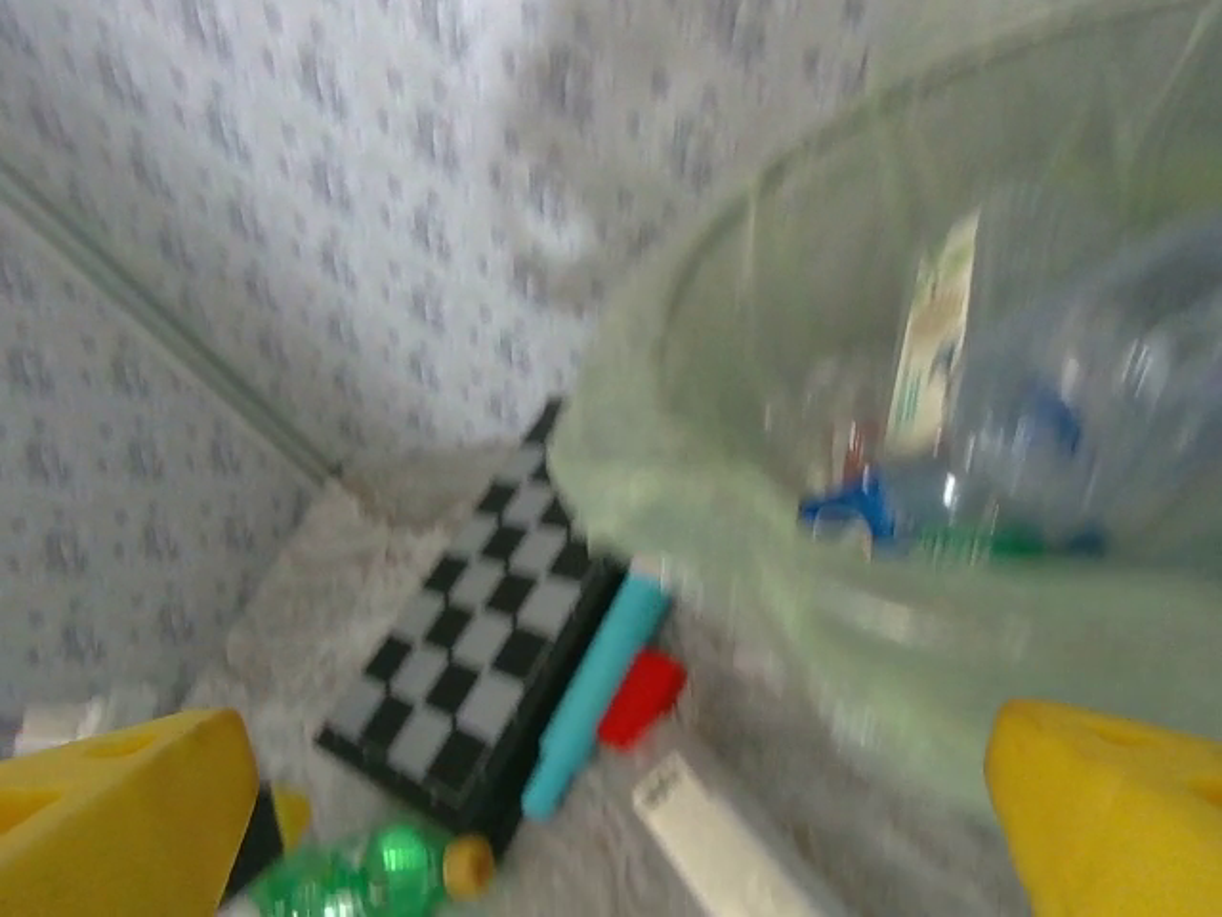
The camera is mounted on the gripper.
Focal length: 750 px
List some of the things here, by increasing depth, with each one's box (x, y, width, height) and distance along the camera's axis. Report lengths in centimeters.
blue plastic object: [798, 470, 97, 74]; 26.0 cm
red plastic object: [842, 422, 34, 61]; 26.8 cm
clear plastic bottle: [605, 716, 245, 201]; 34.8 cm
green plastic bottle: [220, 823, 275, 94]; 43.0 cm
red plastic object: [598, 650, 87, 101]; 47.5 cm
blue plastic object: [521, 573, 149, 247]; 50.7 cm
black and white chessboard: [319, 401, 303, 449]; 50.7 cm

